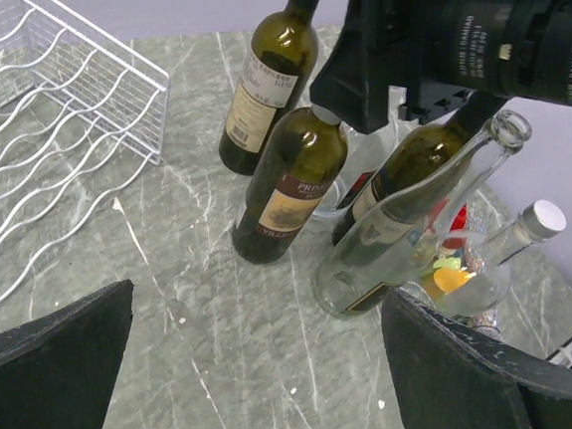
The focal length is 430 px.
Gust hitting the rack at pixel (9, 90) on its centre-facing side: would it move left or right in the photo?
left
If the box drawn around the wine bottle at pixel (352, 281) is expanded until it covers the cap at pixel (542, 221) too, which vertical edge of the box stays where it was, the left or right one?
left
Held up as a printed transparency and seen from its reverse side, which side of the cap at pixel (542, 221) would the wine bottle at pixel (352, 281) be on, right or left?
right
